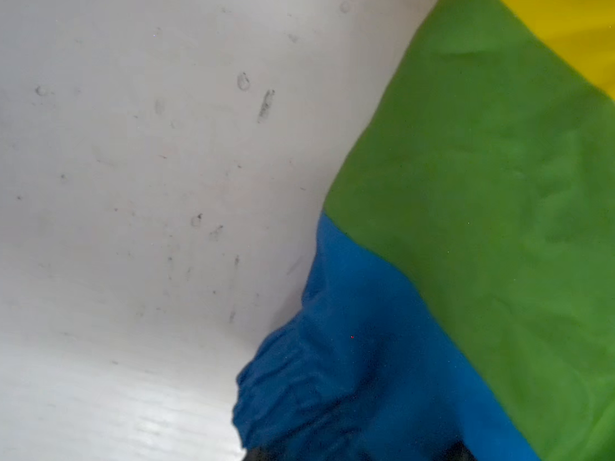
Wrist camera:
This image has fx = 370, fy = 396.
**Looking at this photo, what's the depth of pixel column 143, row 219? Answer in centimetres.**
13.6 centimetres.

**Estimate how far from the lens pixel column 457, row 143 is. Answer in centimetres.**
9.0 centimetres.

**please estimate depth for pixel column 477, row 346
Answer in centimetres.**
8.7 centimetres.

